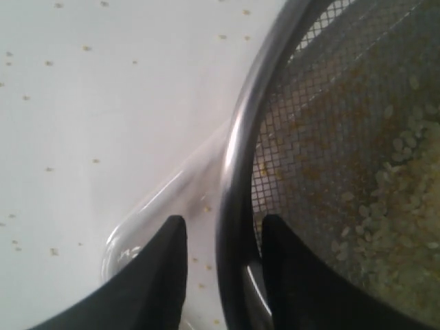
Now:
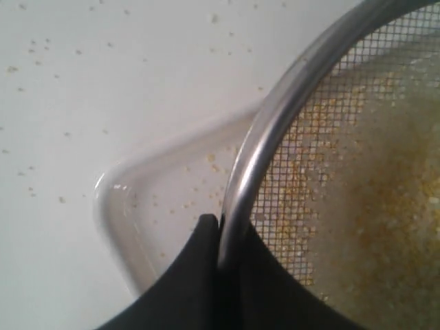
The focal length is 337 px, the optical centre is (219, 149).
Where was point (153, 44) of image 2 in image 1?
[164, 40]
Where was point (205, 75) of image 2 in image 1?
[237, 74]
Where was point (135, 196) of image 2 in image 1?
hidden
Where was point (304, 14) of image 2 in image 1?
out of view
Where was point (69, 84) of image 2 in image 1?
[63, 105]
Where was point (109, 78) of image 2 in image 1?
[112, 92]
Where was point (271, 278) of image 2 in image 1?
on the gripper
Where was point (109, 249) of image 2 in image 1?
hidden
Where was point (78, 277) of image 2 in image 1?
out of view
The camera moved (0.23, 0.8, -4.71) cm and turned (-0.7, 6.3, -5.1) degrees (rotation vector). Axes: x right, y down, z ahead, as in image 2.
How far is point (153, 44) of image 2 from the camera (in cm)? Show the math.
Same point in image 1: (164, 40)
Lens distortion: small
Without the rotation = (164, 40) rotated by (0.7, -6.3, 5.1) degrees = (135, 27)
Shift in x = 135 - 153 = -18 px
Pixels from centre = 135 - 219 = -84 px
Depth = (focal length × move right - pixels from centre × move ahead) / shift = (337 × 0.23 - (-84) × (-4.71)) / (-18) = (77.51 - 395.64) / (-18) = -318.13 / (-18) = 17.7 cm
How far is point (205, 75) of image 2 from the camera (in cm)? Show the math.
Same point in image 1: (237, 74)
Lens distortion: small
Without the rotation = (237, 74) rotated by (0.7, -6.3, 5.1) degrees = (207, 70)
Shift in y = 70 - 75 = -5 px, too small to triangulate
Depth by eye ≈ 18.4 cm
